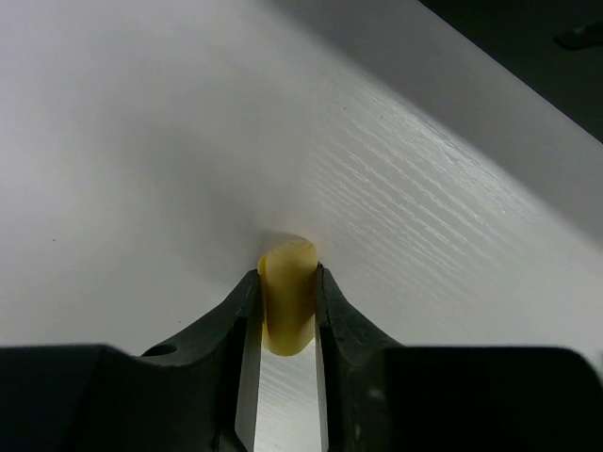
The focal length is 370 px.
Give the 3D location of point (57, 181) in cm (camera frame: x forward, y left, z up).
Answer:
(14.2, 9.5, 1.8)

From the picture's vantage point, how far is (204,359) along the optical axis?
0.064 meters

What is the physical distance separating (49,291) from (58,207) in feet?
0.128

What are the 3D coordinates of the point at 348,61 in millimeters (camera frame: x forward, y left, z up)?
(126, -15, 57)

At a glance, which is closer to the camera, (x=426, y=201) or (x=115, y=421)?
(x=115, y=421)

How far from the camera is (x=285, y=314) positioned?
0.138 metres

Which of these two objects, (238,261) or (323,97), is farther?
(238,261)

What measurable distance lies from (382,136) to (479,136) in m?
0.034

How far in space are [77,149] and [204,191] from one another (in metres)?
0.050

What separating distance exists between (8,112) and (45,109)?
0.014m

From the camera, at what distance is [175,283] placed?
154mm

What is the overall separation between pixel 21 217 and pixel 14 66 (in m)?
0.057

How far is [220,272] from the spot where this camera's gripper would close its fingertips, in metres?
0.029

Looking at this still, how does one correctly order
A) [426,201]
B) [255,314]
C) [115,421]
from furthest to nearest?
[426,201] → [255,314] → [115,421]

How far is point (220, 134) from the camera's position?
135 mm

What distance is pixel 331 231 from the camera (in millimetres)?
145

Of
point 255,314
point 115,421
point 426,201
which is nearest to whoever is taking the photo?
point 115,421

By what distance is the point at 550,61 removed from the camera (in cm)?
10.4

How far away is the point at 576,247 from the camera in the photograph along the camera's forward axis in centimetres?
14.3

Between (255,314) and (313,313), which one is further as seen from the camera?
(313,313)

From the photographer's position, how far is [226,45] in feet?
0.413

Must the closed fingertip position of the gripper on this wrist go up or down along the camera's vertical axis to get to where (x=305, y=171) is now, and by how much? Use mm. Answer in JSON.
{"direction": "up", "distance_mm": 40}

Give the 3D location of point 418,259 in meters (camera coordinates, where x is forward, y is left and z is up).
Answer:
(0.147, -0.046, -0.012)

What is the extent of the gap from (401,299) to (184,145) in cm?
10.5

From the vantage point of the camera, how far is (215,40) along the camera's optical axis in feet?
0.412

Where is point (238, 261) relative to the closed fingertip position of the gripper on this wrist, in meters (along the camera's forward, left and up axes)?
(0.001, 0.021, 0.006)

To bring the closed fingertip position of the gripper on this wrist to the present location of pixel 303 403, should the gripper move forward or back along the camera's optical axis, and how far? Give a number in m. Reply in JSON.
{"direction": "forward", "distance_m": 0.022}
